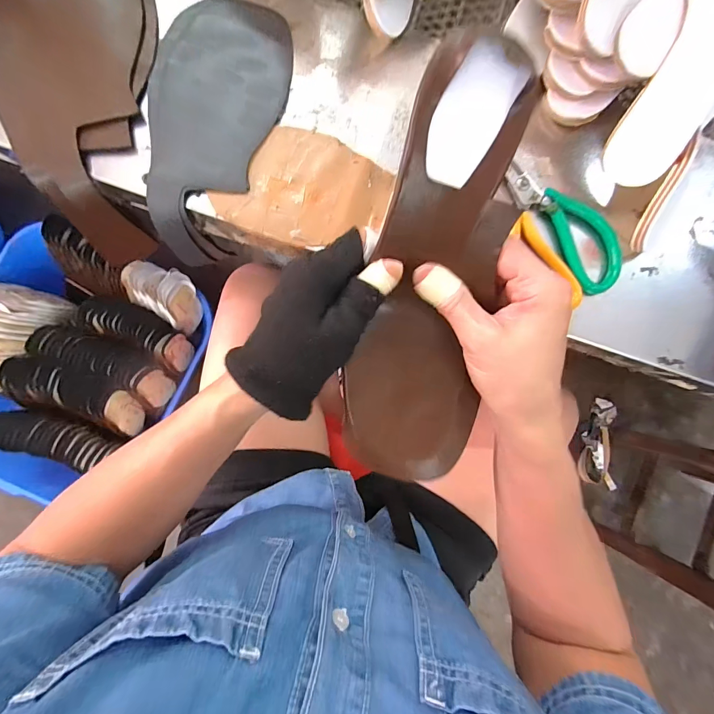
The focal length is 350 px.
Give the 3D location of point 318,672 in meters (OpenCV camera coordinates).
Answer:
(-0.019, 0.151, 0.168)

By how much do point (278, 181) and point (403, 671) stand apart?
0.36 m

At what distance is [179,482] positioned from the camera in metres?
0.24

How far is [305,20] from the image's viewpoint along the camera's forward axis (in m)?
0.34

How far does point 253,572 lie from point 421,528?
0.25 metres

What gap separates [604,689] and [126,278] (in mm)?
966

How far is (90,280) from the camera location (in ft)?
2.63

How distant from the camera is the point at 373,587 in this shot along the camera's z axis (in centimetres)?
22.4

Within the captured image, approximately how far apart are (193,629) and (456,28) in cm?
52.9

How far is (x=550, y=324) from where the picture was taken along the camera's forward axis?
0.19 meters

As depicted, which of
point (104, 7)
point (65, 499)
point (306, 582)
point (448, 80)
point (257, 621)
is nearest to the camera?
point (448, 80)

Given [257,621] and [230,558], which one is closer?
[257,621]

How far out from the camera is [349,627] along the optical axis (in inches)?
7.80

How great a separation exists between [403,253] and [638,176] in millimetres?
259

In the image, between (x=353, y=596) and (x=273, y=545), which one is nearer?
(x=353, y=596)

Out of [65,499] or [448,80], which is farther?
[65,499]

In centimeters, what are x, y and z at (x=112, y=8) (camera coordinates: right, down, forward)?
(-21.8, -31.1, 31.5)

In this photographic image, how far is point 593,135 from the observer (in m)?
0.34

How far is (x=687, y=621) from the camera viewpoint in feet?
3.54

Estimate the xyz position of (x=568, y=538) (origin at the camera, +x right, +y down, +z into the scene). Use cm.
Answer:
(14.4, 12.3, 24.0)

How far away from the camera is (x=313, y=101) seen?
1.081 feet

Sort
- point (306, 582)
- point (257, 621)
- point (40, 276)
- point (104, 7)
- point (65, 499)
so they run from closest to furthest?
point (257, 621) < point (306, 582) < point (65, 499) < point (104, 7) < point (40, 276)

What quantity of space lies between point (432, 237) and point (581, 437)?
1.13m
